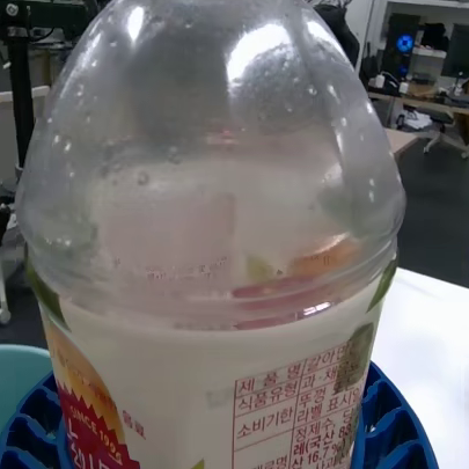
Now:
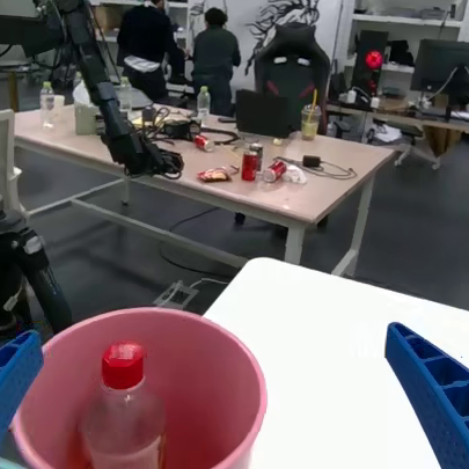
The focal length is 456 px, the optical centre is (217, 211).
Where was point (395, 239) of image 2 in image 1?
[417, 225]
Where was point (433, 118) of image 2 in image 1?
[463, 105]
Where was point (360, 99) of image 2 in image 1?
[389, 83]
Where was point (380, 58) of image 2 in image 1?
[411, 42]
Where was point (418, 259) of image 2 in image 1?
[438, 246]
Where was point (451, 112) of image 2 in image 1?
out of view
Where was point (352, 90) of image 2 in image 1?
[381, 75]
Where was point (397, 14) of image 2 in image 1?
out of view
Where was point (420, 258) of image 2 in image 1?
[441, 245]
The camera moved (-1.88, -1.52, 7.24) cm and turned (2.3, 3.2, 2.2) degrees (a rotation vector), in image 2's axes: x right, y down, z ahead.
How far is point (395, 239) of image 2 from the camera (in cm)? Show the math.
In image 1: (417, 225)
Lens distortion: small
Without the rotation = (417, 225) rotated by (-2.3, -3.2, -2.2) degrees = (388, 236)
Disparity in x = 388 - 395 = -7 px, too small to triangulate
Estimated depth ≈ 310.3 cm
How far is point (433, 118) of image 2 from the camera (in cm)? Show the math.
In image 1: (463, 105)
Lens distortion: small
Without the rotation = (463, 105) rotated by (-2.3, -3.2, -2.2) degrees = (425, 118)
Disparity in x = 425 - 433 = -8 px, too small to triangulate
Estimated depth ≈ 310.9 cm
